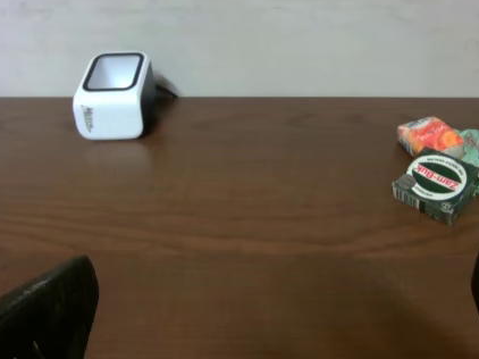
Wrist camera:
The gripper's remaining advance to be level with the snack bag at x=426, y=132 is 33.9 centimetres.
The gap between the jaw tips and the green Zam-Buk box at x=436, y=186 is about 30.4 centimetres.
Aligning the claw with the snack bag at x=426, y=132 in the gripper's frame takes 17.4 centimetres to the right and 8.9 centimetres down.
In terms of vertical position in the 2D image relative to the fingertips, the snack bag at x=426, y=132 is further up.
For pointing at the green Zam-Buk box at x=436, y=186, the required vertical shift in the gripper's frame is down.
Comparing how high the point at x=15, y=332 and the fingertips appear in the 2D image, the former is lower.
